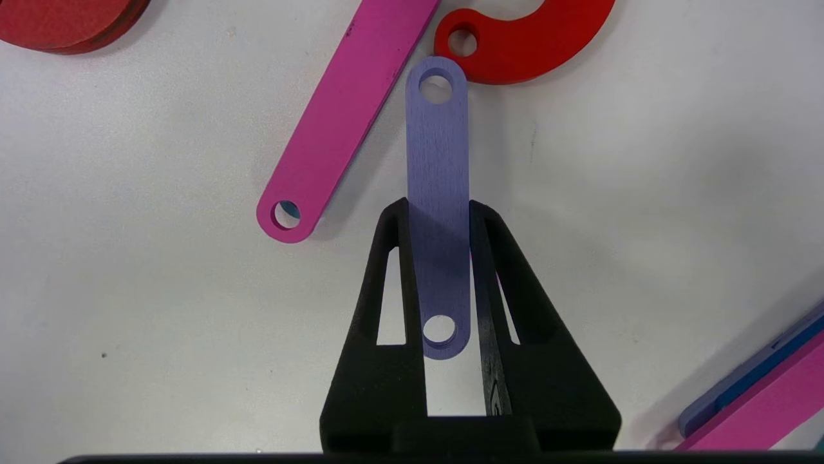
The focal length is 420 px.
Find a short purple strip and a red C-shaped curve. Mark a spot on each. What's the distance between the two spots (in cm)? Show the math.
Short purple strip: at (438, 147), depth ≈ 11.6 cm
Red C-shaped curve: at (522, 44), depth ≈ 13.0 cm
Offset across the image ≈ 4.5 cm
Depth offset = 13.0 − 11.6 = 1.4 cm
Straight-line distance = √(offset across the image² + depth offset²) = √(4.5² + 1.4²) = 4.7 cm
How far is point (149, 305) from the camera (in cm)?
15.3
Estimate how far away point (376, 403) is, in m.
0.069
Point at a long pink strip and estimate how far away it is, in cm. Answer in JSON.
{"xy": [348, 110], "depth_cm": 13.2}
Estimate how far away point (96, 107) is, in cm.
14.0
